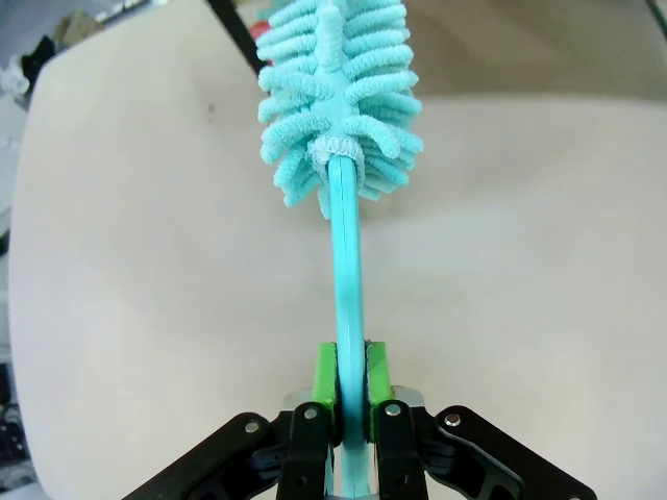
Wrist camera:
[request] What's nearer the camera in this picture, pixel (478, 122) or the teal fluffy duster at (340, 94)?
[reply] teal fluffy duster at (340, 94)
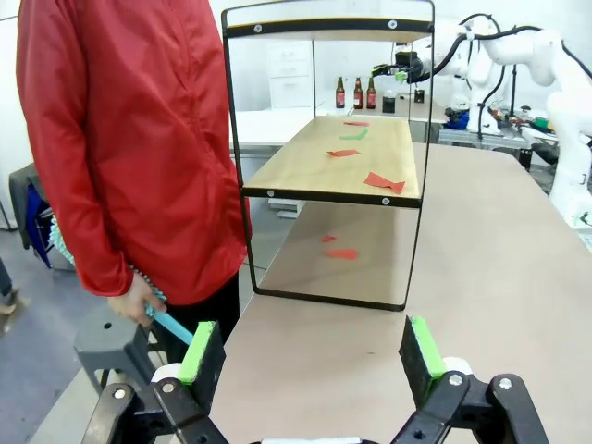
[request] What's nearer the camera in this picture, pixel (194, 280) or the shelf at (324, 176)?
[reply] shelf at (324, 176)
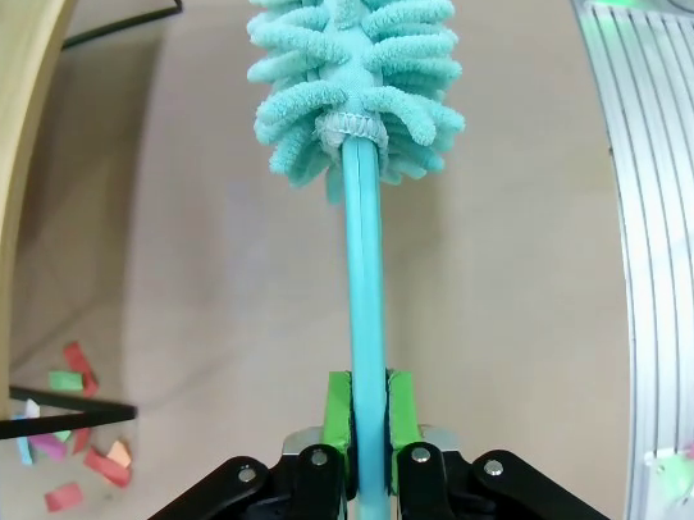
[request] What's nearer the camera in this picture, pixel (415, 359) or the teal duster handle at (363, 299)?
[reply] teal duster handle at (363, 299)
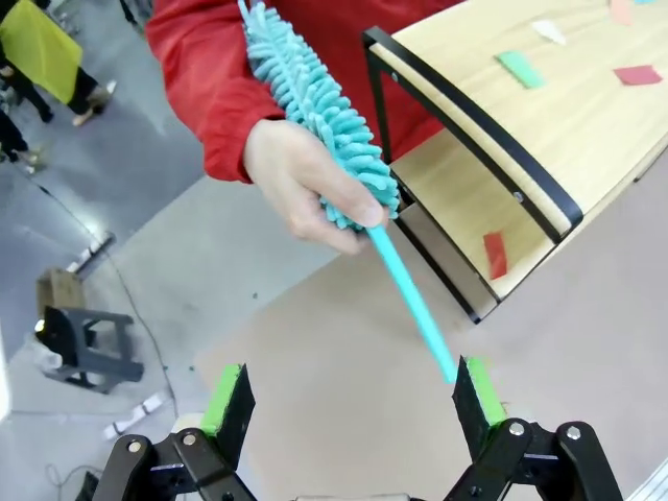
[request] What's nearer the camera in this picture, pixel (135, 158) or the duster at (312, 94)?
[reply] duster at (312, 94)
